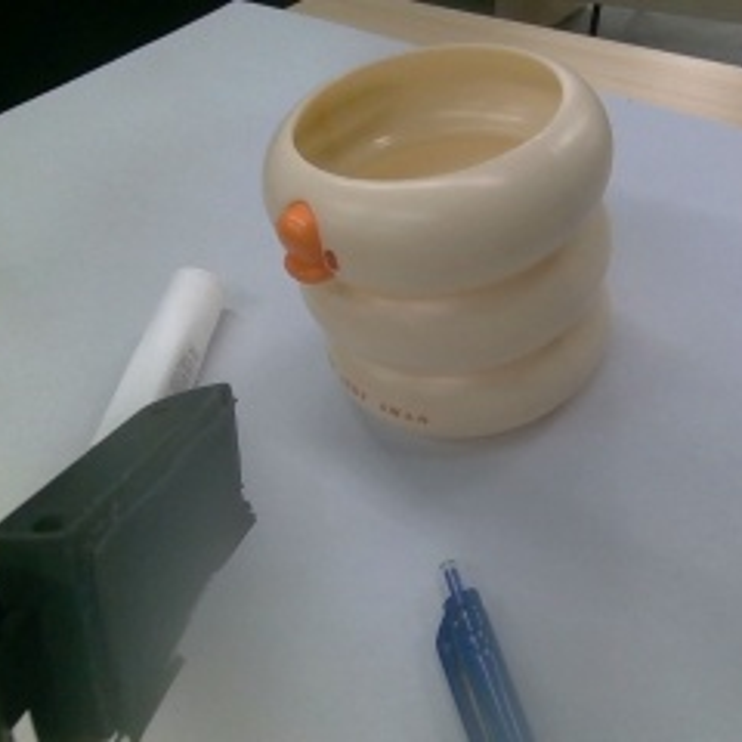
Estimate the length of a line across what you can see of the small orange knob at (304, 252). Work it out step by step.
Real size: about 2.0 cm
Opposite edges: (284, 211), (320, 283)
Size in the image = sqrt((320 - 284)^2 + (283 - 211)^2) = 80 px
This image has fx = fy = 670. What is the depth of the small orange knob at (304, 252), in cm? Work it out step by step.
Distance = focal length * real size / size in the image = 670 * 2.0 / 80 = 16.8 cm
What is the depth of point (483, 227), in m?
0.17
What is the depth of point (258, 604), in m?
0.20
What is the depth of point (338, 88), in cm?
21.5
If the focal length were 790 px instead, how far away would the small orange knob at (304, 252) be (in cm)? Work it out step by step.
Distance = focal length * real size / size in the image = 790 * 2.0 / 80 = 19.8 cm
